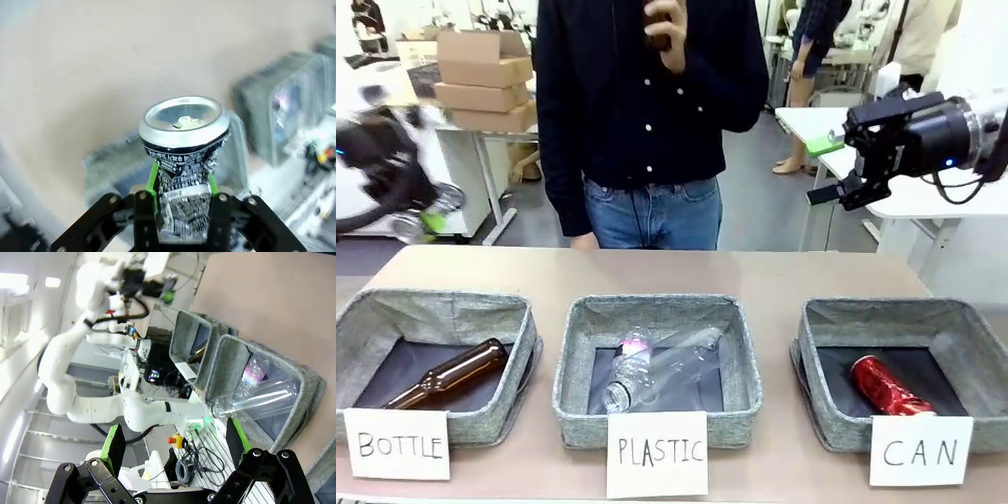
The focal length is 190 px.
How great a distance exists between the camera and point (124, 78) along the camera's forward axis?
0.323 meters

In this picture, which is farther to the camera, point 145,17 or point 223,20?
point 223,20

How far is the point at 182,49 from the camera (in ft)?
1.111

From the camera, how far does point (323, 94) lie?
1.385 feet

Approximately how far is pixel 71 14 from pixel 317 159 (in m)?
1.257

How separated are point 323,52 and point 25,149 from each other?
2.762ft

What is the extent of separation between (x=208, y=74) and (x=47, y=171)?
0.380 m

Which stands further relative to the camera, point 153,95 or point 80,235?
point 153,95

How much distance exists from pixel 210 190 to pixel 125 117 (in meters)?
0.256

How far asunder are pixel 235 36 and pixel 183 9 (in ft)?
0.421

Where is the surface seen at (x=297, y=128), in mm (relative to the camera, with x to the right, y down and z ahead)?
(396, 0, 490)

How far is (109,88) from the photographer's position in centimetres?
32.0

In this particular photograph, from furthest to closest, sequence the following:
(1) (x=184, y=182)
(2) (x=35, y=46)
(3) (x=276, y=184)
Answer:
(3) (x=276, y=184) > (2) (x=35, y=46) > (1) (x=184, y=182)

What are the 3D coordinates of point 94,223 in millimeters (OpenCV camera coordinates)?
(-38, 49, 86)

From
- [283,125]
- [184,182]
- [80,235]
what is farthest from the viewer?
[283,125]

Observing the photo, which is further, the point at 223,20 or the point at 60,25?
the point at 223,20

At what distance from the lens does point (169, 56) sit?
0.336 metres

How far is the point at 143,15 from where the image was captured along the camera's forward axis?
29.6 centimetres

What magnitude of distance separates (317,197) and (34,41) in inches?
60.36

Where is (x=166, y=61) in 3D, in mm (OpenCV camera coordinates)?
(-3, -125, 336)

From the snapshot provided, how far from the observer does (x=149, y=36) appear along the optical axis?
31.3 cm

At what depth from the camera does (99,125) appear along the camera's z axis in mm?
333

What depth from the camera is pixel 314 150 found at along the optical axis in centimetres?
76.8
